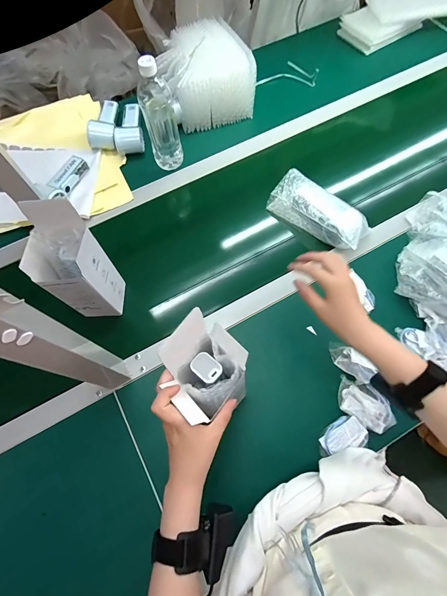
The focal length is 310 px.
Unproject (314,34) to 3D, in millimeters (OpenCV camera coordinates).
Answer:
(267, -771, 910)

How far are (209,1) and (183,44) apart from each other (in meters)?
0.887

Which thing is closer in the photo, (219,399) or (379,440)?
(219,399)

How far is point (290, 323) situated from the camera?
0.583 m

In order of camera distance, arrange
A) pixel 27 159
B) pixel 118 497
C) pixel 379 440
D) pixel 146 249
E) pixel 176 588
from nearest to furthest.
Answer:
pixel 176 588
pixel 379 440
pixel 118 497
pixel 27 159
pixel 146 249

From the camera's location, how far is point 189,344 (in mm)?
373

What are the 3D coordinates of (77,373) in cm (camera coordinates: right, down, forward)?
(-19.0, 9.8, 40.4)

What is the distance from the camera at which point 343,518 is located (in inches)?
14.02

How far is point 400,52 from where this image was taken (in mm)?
874

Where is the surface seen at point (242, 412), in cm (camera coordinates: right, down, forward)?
(3.3, 20.7, 55.8)

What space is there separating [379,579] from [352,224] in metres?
0.522

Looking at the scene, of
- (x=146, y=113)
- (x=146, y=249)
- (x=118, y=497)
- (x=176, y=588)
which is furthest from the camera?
(x=146, y=249)

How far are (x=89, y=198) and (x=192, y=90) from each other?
1.064 feet

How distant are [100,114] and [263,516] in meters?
0.862

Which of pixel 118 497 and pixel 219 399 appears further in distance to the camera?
pixel 118 497

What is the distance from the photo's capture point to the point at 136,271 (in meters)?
0.894

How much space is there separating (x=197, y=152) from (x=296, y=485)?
2.468ft

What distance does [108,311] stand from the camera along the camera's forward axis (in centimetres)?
57.3

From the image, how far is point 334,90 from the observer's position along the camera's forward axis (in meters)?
0.945

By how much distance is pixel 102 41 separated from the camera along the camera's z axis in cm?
121.9

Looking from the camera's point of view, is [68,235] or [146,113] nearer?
[68,235]

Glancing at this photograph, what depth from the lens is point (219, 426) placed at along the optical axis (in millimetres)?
368

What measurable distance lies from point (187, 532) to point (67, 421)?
355mm
